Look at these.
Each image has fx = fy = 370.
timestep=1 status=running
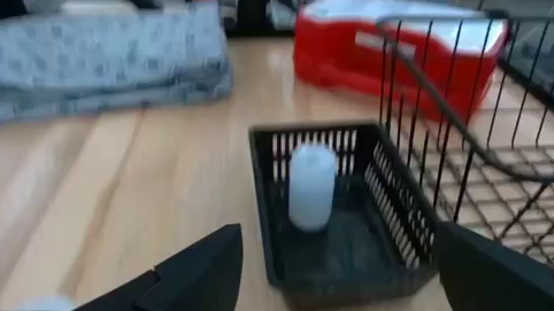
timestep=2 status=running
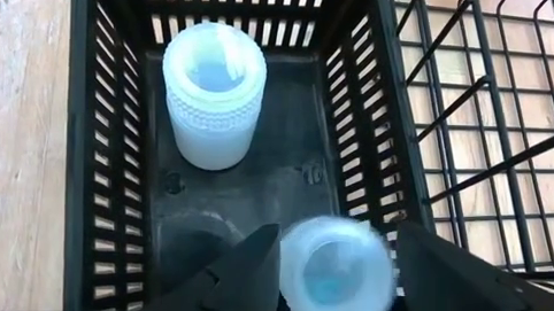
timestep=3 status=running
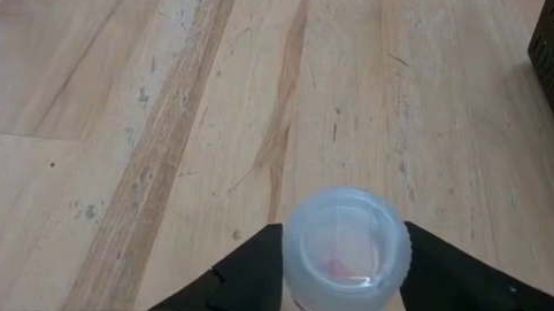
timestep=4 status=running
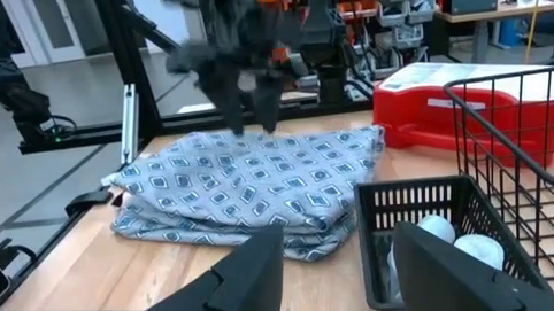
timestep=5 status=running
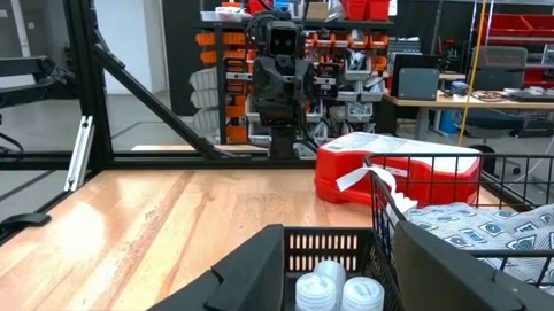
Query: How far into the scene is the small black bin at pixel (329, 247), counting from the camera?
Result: About 415 millimetres
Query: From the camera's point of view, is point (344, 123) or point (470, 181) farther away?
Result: Point (344, 123)
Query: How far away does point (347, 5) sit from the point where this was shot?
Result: About 2299 millimetres
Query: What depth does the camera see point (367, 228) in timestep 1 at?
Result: About 292 millimetres
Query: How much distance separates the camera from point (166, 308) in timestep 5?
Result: About 60 millimetres
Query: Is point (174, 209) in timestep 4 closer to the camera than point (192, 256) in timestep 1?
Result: No
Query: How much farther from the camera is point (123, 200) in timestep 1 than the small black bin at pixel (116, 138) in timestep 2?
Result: 185 millimetres
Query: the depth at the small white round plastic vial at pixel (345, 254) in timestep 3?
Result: About 90 millimetres
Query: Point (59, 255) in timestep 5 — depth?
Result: About 461 millimetres
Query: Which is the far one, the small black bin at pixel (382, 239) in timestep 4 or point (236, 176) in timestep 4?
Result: Point (236, 176) in timestep 4
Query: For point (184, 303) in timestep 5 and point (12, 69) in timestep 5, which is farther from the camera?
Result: Point (12, 69) in timestep 5
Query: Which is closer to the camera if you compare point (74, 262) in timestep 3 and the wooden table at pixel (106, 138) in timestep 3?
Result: Point (74, 262) in timestep 3
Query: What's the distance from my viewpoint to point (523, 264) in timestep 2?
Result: About 181 millimetres
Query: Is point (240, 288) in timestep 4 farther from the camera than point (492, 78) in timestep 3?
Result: No
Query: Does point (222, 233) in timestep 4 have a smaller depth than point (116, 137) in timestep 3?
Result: No
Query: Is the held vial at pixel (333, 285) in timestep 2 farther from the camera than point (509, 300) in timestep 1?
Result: Yes
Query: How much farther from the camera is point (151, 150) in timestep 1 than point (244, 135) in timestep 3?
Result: 193 millimetres
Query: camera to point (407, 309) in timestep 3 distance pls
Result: About 92 millimetres
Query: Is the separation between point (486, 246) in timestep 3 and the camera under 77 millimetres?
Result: No
